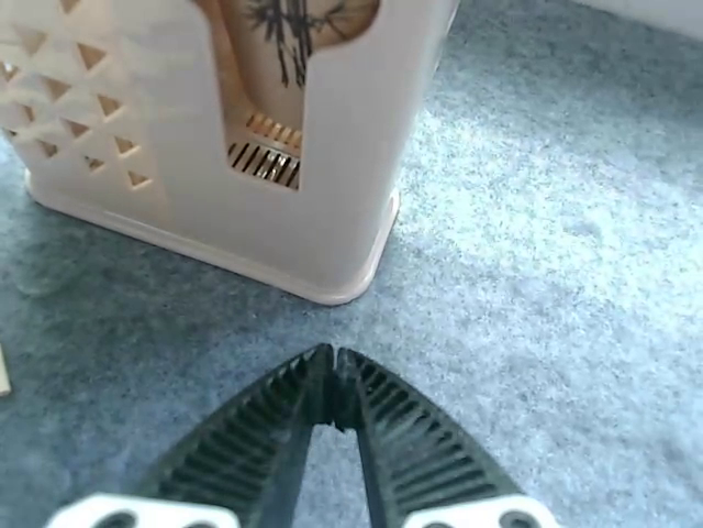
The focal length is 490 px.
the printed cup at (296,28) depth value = 4 in.
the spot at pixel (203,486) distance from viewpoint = 3 in.
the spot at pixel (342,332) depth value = 7 in.
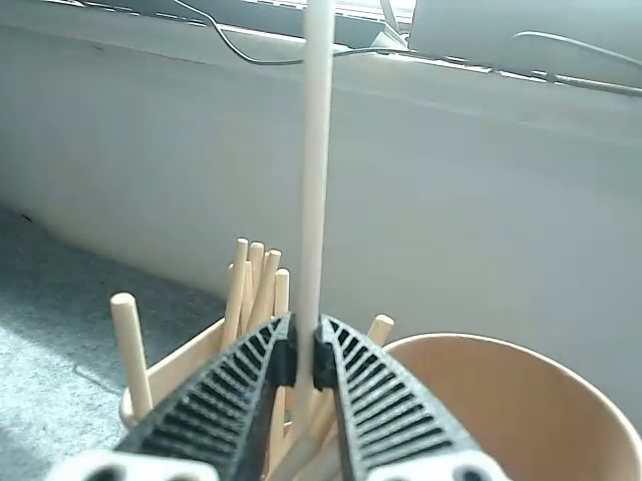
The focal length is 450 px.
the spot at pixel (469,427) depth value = 6 in.
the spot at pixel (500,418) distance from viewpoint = 6 in.
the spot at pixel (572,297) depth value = 14 in.
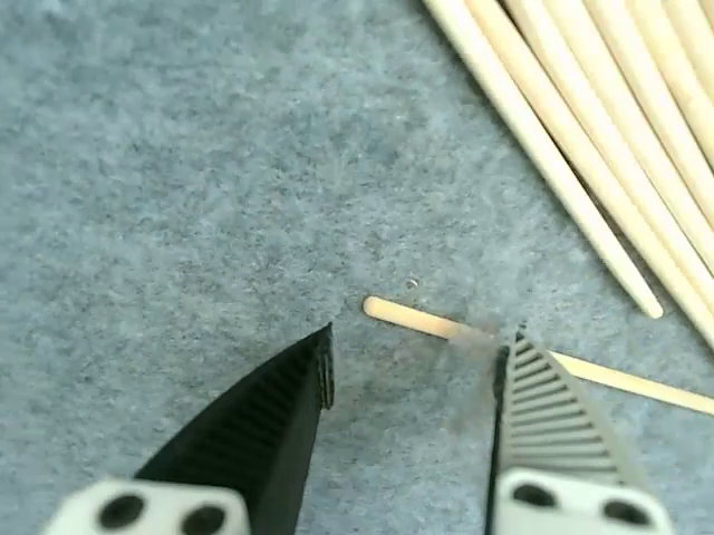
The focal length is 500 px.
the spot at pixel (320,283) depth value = 6 in.
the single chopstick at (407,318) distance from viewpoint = 6 in.
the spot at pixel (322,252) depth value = 5 in.
